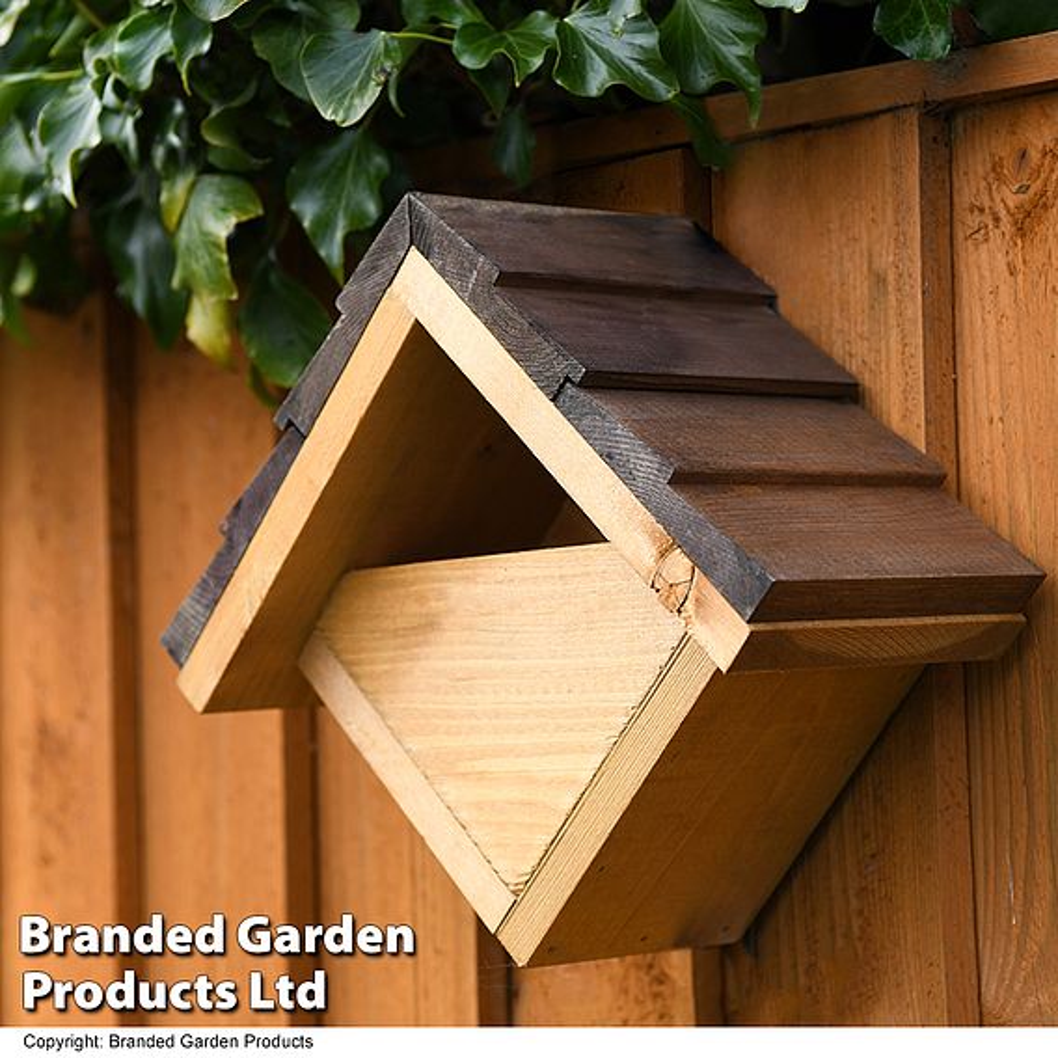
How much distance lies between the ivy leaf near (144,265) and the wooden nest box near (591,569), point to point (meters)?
0.329 meters
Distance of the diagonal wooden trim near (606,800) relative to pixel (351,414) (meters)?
0.173 meters
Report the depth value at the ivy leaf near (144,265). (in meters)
1.225 meters
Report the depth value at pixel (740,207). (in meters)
1.084 meters
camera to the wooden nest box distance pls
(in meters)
0.991 meters
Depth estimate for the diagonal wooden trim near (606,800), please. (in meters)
0.981 meters
